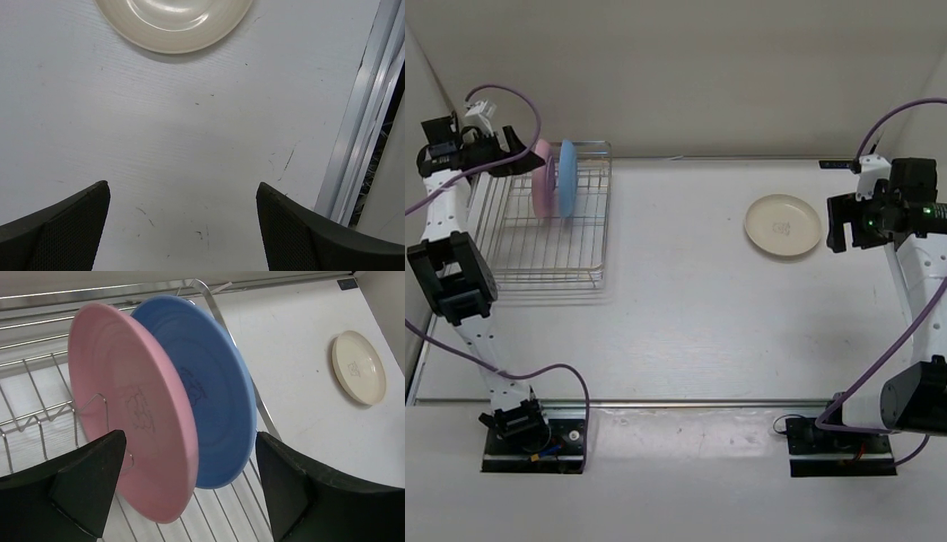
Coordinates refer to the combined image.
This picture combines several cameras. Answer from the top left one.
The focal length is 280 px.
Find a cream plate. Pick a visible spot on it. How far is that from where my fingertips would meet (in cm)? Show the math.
Where the fingertips would meet: pixel (182, 187), depth ~ 14.9 cm
Cream plate: pixel (173, 5), depth ~ 33.8 cm
Ahead = object depth - fingertip depth = 33.8 - 14.9 = 18.9 cm
Right of the fingertips ~ -2.0 cm
Down from the fingertips ~ -19.9 cm
Distance = sqrt(ahead**2 + right**2 + down**2) = sqrt(18.9**2 + (-2.0)**2 + (-19.9)**2) = 27.5 cm
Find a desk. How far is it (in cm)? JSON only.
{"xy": [51, 109], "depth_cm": 35.8}
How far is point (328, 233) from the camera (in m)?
0.08
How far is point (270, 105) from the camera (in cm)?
36.1
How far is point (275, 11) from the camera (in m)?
0.34
